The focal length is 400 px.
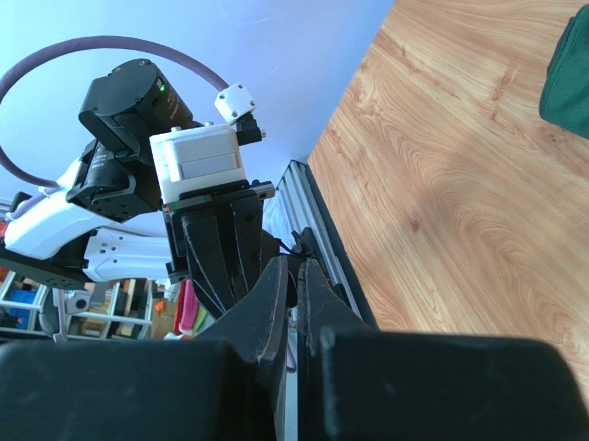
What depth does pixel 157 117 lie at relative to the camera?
0.283 metres

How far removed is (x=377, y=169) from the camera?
556 mm

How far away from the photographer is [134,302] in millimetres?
3421

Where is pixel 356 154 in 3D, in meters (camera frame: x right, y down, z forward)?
(0.098, -0.104, 0.620)

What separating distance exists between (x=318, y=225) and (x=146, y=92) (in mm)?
433

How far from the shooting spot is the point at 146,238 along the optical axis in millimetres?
549

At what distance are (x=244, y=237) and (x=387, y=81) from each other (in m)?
0.420

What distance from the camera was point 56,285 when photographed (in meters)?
0.524

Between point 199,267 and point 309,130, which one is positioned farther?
point 309,130

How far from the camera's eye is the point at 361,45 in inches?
27.68

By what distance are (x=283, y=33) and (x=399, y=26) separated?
0.199 meters

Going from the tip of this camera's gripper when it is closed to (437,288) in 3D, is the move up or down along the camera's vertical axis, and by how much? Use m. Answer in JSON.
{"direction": "down", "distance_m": 0.053}

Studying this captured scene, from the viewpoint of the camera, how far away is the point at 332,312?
9.0cm

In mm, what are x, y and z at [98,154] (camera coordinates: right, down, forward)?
(-175, -59, 350)

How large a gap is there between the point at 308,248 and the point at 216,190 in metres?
0.411

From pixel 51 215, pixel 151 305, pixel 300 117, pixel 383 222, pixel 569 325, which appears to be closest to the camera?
pixel 569 325

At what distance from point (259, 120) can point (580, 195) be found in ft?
1.918

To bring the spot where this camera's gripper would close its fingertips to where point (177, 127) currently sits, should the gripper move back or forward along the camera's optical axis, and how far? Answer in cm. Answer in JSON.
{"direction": "forward", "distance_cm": 14.1}

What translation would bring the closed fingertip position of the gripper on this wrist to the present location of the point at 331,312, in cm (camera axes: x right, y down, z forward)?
(1.0, 0.4, -6.0)

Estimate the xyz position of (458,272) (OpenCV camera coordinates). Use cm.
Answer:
(16.0, 5.1, 38.8)

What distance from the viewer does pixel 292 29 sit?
0.676m

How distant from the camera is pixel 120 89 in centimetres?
27.9

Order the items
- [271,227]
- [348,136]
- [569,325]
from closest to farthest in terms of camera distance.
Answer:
[569,325], [348,136], [271,227]

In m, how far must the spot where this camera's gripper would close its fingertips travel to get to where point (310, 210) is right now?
0.561

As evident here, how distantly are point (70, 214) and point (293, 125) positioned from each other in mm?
489

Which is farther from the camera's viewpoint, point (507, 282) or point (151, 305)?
point (151, 305)

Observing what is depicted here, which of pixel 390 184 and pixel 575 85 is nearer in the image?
pixel 575 85
